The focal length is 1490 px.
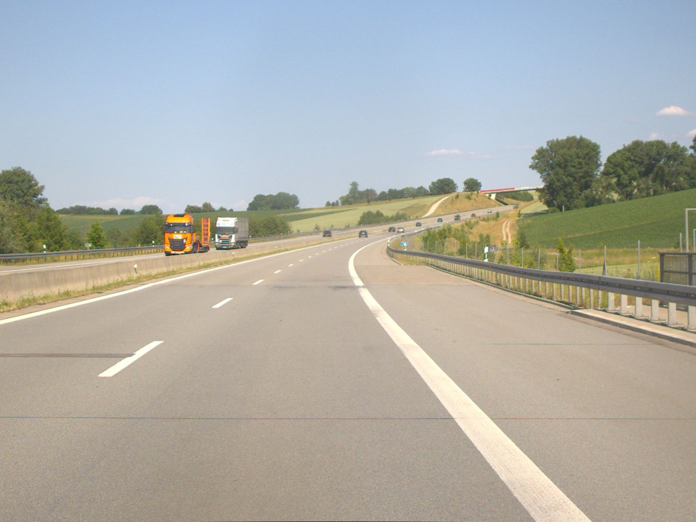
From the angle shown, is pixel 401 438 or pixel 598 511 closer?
pixel 598 511

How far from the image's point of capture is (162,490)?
917cm

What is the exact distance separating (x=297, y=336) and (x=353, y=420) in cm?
1115

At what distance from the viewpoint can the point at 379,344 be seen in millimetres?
22173

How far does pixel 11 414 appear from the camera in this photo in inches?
510

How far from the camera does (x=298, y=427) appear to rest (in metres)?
12.2

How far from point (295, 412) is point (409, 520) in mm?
5167

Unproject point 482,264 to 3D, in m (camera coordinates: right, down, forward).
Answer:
(5.64, 0.14, 62.55)

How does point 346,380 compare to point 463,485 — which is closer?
point 463,485

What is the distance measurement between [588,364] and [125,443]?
8.73m

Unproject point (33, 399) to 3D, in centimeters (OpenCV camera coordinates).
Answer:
(-298, 131, 1411)

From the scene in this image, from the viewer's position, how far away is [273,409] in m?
13.5

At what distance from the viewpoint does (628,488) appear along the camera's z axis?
369 inches

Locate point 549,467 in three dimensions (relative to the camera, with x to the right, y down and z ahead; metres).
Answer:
(1.37, 1.39, 10.17)

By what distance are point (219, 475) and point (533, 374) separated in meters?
7.98

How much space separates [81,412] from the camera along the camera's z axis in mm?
13212

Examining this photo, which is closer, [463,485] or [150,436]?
[463,485]

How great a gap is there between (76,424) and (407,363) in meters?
6.97

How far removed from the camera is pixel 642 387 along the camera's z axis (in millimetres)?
15649

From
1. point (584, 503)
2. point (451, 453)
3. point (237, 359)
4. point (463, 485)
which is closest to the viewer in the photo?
point (584, 503)

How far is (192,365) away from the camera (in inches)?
714

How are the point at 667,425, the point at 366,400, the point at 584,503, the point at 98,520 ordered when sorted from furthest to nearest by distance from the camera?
the point at 366,400 > the point at 667,425 > the point at 584,503 > the point at 98,520

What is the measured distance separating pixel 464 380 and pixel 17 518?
8746 millimetres
